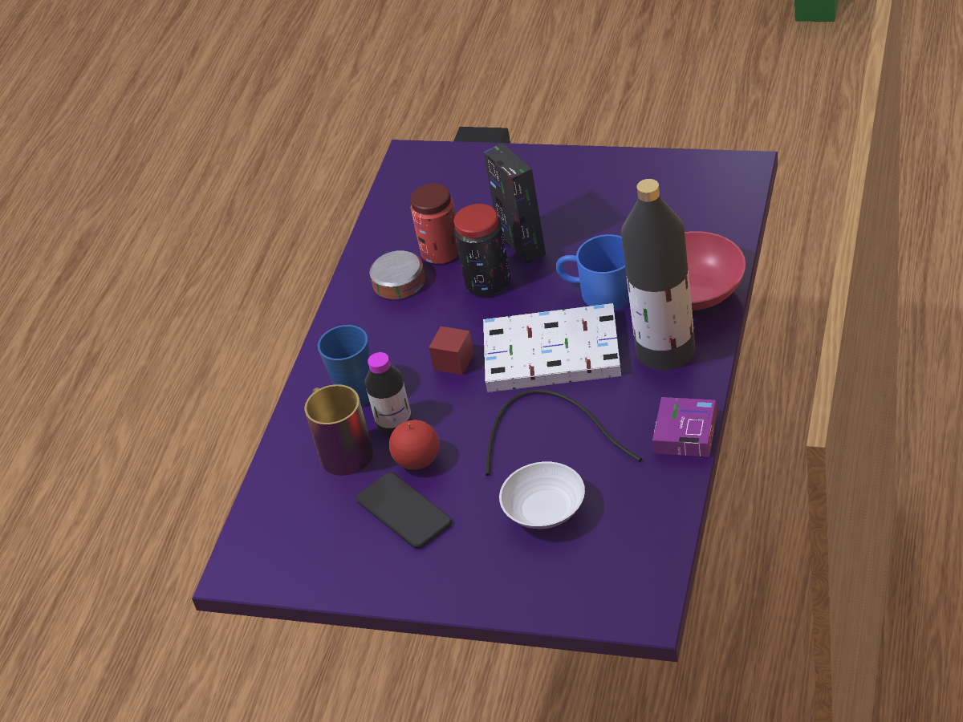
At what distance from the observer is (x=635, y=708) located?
3.308m

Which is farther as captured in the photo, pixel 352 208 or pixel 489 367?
pixel 352 208

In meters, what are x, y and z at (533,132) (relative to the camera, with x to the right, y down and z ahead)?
(0.130, -0.572, 4.591)

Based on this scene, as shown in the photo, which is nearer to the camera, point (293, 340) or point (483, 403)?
point (483, 403)

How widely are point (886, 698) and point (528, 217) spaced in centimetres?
112.1

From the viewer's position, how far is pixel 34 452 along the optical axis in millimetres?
4023

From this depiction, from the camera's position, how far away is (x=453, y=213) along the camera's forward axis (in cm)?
288.0

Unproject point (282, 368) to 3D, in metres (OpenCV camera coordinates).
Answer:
(-0.446, 0.017, 4.101)

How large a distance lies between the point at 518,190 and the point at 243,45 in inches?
97.06

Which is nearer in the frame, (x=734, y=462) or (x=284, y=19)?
(x=734, y=462)

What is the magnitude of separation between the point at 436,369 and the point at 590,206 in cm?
42.5

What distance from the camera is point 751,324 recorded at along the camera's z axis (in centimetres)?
397.9

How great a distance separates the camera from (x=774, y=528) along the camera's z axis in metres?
3.561

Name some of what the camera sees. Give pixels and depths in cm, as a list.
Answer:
- jar [481,250]: 278.3 cm
- phone [404,510]: 254.7 cm

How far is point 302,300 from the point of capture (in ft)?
13.971

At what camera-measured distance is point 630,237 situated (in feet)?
8.310

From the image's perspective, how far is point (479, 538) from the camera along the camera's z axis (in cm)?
250.0

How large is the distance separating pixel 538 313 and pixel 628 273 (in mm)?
234
